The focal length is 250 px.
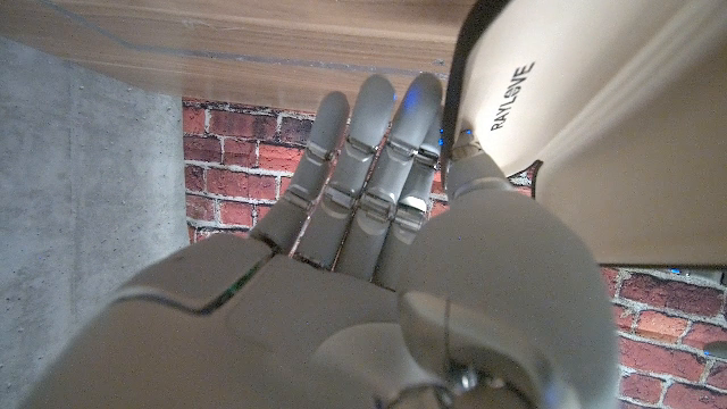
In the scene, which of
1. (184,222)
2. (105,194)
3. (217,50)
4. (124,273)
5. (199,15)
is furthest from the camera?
(184,222)

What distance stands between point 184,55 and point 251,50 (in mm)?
121

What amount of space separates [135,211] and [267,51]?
557 mm

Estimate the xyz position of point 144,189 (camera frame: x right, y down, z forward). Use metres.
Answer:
(-0.550, -0.056, 0.622)

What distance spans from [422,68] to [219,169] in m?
0.55

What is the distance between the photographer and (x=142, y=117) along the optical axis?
595mm

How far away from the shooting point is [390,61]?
29.2cm

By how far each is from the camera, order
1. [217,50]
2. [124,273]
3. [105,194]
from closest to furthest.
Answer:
[217,50]
[105,194]
[124,273]

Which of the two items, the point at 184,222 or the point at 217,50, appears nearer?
the point at 217,50

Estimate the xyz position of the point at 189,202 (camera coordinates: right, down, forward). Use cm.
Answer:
(-46.3, -2.6, 65.3)

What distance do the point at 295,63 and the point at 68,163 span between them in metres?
0.50

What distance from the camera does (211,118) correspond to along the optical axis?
61.4cm

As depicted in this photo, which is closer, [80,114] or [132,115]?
[80,114]

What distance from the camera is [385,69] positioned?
31.5cm

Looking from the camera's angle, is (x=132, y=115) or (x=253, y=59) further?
(x=132, y=115)

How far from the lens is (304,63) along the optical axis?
12.81 inches

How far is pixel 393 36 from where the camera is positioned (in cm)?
24.2

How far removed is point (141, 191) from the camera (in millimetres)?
612

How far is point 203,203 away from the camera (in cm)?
64.1

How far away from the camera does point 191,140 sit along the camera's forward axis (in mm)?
631

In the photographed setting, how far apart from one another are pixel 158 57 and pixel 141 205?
0.40m

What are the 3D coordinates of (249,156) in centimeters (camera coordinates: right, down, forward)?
(-28.9, -12.9, 61.4)

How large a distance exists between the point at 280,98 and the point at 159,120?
375 mm
